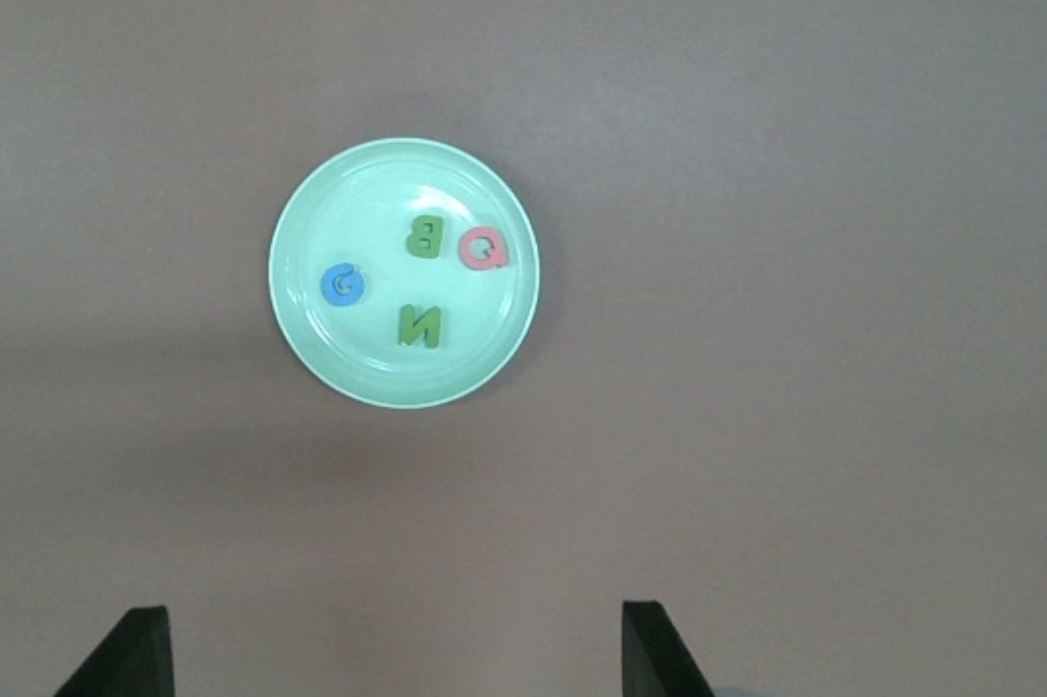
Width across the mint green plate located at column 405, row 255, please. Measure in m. It measures about 0.197 metres.
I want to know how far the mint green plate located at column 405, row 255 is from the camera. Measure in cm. Approximately 57.8 centimetres.
